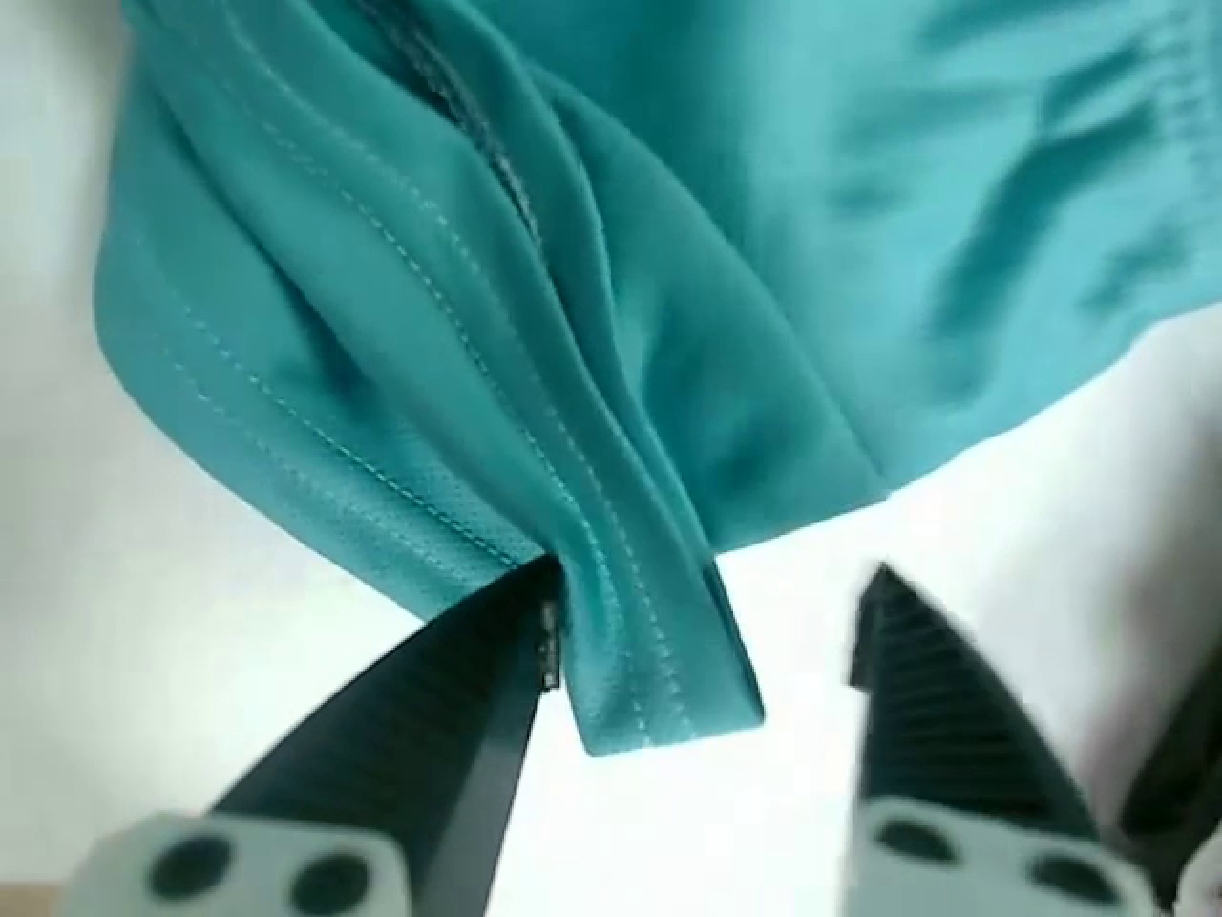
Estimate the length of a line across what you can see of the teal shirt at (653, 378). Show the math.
Physical size: about 15.3 cm
Opposite edges: (121, 378), (1089, 378)
Apparent size = 1089 - 121 = 968 px
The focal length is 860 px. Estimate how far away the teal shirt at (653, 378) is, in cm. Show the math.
Distance = focal length * physical size / apparent size = 860 * 15.3 / 968 = 13.6 cm
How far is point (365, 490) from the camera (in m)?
0.131
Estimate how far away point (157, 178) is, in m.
0.117
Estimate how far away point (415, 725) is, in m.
0.093
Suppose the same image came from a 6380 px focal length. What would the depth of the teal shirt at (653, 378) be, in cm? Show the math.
Distance = focal length * physical size / apparent size = 6380 * 15.3 / 968 = 100.8 cm
